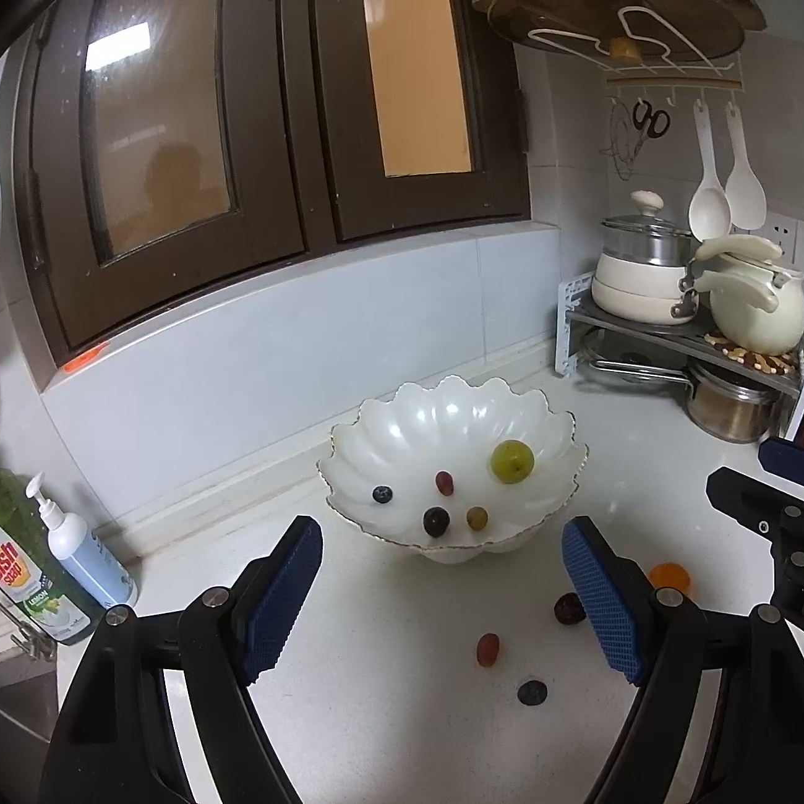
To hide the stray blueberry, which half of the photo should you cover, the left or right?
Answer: right
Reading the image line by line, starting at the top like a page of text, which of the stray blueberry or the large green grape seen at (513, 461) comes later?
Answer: the stray blueberry
